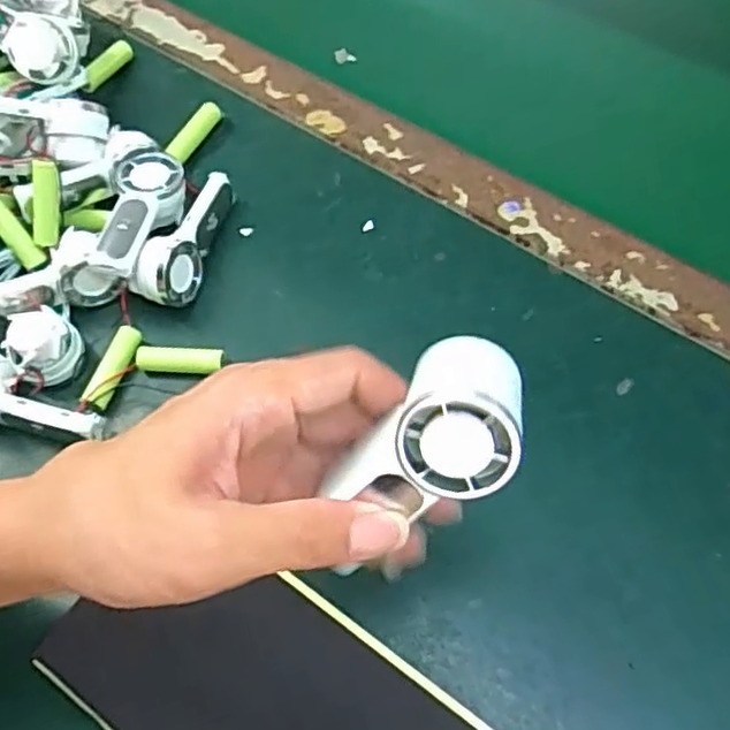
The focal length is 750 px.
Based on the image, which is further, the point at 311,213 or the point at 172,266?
the point at 311,213

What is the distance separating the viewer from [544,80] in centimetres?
58.9

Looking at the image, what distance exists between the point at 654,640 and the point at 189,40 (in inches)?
20.19

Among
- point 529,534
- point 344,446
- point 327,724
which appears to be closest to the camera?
point 344,446

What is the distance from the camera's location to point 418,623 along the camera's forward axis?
0.37 meters

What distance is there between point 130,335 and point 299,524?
23.9 centimetres

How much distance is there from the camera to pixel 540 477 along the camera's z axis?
0.39m

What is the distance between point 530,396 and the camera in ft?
1.36

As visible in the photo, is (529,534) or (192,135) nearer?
(529,534)

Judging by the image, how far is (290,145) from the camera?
51.0cm

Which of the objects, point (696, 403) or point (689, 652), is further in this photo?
point (696, 403)

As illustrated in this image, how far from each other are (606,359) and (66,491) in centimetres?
29.6

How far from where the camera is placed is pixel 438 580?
1.244 ft

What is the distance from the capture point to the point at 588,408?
1.347ft

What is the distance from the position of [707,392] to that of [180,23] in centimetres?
46.1

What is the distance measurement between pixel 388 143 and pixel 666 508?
0.29 meters

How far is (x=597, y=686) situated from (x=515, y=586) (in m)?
0.06

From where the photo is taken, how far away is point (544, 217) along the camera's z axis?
46.4cm

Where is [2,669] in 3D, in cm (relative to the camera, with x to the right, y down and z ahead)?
(-17.8, 14.9, 36.7)

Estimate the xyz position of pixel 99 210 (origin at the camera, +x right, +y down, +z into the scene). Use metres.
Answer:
(-0.171, -0.100, 0.483)

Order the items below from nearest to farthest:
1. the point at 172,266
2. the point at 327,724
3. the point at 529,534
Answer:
the point at 327,724, the point at 529,534, the point at 172,266

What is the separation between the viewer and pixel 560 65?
0.58m

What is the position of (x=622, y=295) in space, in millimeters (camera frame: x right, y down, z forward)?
(151, -41, 439)
